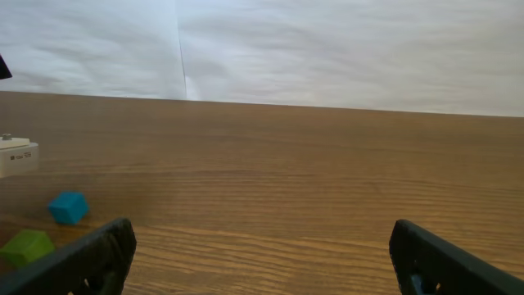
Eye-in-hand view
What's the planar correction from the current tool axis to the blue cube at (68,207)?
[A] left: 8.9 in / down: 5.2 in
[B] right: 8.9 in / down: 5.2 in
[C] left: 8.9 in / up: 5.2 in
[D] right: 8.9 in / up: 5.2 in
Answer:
A
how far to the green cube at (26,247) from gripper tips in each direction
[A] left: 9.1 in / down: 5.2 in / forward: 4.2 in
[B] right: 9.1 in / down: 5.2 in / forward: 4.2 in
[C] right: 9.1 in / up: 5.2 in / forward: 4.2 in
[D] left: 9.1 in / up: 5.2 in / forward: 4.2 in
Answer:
A
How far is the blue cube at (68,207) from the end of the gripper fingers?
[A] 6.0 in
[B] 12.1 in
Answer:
B
